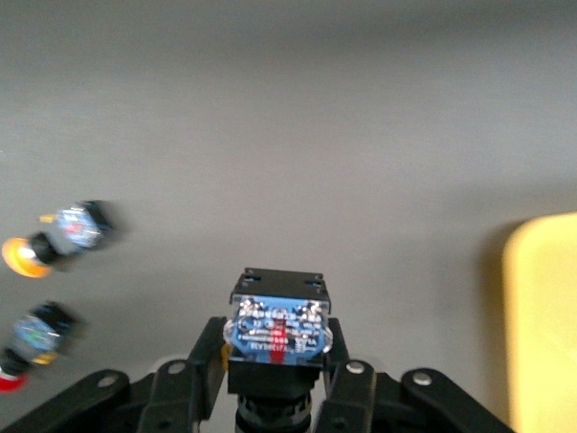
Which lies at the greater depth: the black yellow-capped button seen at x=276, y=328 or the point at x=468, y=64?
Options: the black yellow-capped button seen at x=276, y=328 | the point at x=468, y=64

the point at x=468, y=64

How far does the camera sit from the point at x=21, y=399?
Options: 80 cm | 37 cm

37 cm

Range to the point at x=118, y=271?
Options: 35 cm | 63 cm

35 cm

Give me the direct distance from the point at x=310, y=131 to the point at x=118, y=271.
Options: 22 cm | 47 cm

22 cm

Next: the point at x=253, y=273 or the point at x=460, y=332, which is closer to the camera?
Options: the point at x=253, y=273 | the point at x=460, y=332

the point at x=253, y=273

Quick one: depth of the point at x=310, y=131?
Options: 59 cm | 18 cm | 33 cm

33 cm

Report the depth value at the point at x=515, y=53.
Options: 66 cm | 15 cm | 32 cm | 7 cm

32 cm

